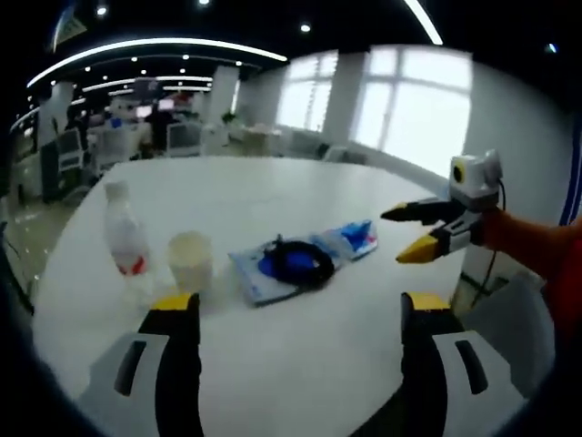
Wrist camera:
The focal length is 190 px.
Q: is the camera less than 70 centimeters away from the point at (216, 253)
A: Yes.
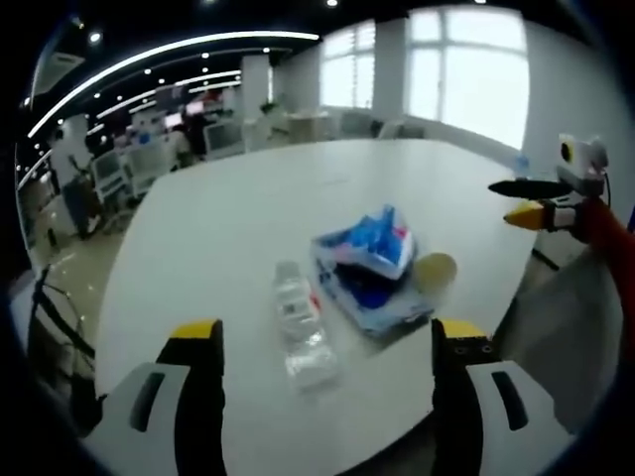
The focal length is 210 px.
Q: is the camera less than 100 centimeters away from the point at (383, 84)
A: No.
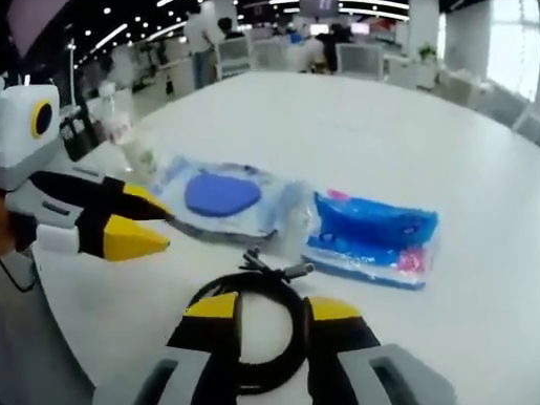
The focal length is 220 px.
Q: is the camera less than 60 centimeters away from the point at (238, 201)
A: Yes.
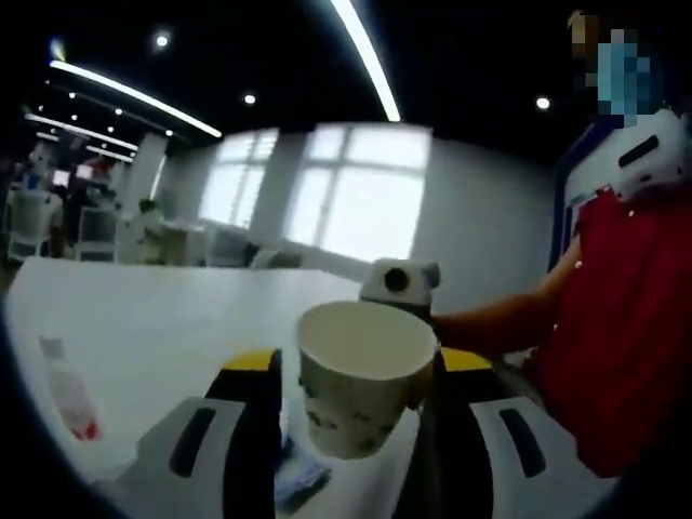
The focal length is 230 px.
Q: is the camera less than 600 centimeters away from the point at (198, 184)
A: Yes.
